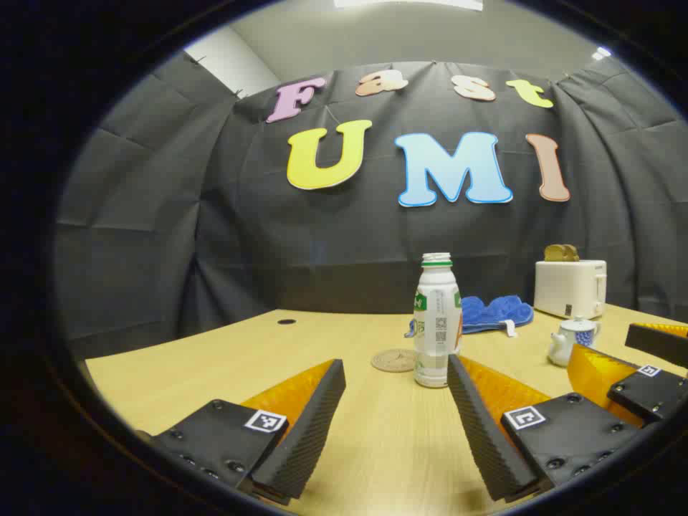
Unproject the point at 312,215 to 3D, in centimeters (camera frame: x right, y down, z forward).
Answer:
(-8.9, -12.9, 60.6)

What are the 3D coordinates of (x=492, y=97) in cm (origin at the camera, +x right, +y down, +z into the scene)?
(45.7, -63.6, 46.7)

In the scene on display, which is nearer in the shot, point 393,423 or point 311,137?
point 393,423

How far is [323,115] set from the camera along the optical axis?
61.9cm

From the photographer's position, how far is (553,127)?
42.4 cm

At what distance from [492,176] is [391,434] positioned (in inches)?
26.23

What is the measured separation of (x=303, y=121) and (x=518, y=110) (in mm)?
744

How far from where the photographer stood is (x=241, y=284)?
659 mm

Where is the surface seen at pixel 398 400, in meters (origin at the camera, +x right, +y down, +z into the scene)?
(0.053, 0.189, 0.212)

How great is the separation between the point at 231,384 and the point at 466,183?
699 mm

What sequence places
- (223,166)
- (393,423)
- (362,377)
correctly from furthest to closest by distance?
(223,166) > (362,377) > (393,423)

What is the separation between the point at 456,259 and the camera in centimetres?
52.2

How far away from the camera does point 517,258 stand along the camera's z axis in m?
0.486

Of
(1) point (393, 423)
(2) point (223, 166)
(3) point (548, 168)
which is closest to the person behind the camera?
(1) point (393, 423)

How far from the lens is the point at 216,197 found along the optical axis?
2.221ft

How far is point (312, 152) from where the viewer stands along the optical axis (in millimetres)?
612

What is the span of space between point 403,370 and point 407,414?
104 millimetres

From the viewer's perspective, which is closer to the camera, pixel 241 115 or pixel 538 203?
pixel 538 203

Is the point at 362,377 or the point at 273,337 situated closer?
the point at 362,377

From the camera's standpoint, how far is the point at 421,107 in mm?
530

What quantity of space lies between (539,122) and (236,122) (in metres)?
1.128

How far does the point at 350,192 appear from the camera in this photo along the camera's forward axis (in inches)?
23.08

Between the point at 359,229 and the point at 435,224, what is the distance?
193 millimetres
